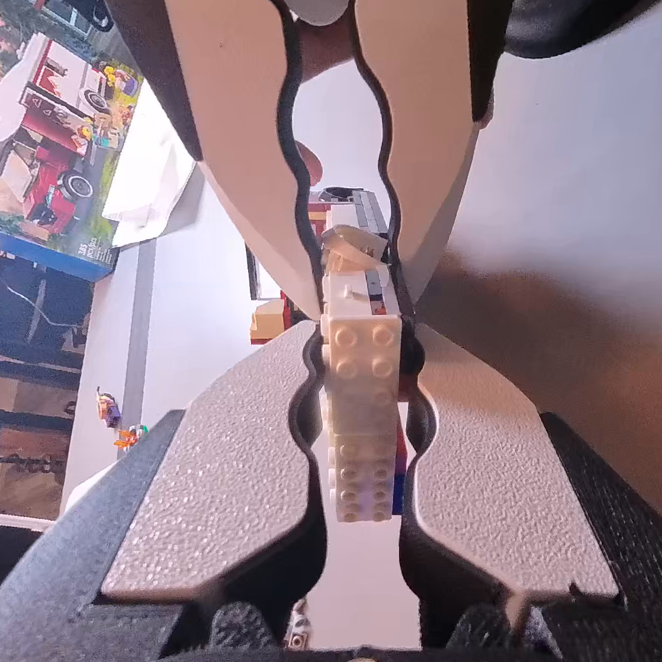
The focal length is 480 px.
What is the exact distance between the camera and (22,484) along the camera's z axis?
3.35 meters

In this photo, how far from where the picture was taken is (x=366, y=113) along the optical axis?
1.069ft

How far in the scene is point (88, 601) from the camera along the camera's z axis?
6.2 cm

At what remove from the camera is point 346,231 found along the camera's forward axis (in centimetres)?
14.7

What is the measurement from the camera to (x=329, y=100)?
365 millimetres

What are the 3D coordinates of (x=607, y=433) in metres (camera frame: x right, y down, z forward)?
(0.100, 0.037, 0.162)

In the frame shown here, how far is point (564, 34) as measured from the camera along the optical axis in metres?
0.21

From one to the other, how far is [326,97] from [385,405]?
32.0cm

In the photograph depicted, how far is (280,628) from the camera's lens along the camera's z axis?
224mm

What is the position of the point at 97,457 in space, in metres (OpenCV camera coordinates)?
(-0.244, 0.136, 0.516)

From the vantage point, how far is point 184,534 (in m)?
0.07

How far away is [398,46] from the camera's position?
0.12 m

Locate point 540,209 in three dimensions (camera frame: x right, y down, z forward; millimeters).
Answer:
(94, -53, 209)

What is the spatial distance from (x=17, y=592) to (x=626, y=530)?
8.5cm
